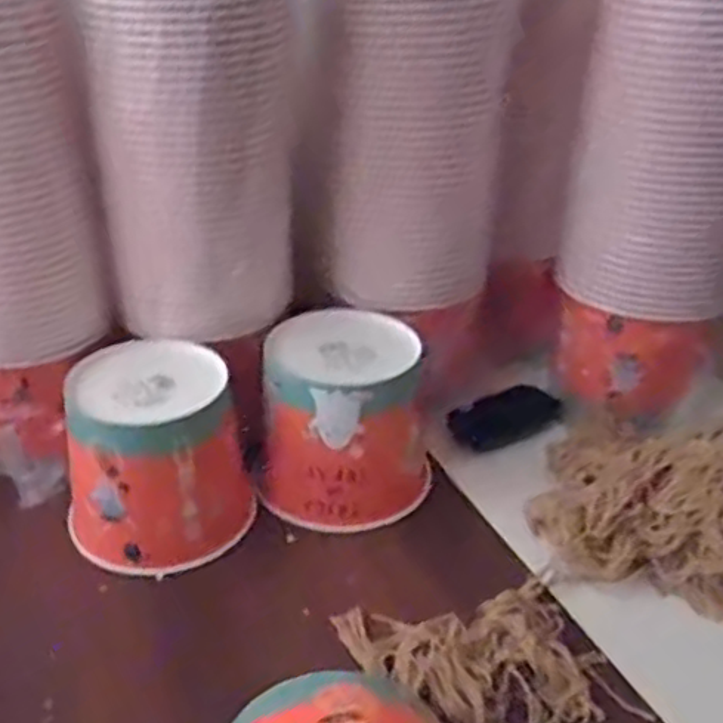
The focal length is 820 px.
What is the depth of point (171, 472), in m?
0.62
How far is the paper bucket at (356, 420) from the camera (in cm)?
71.0
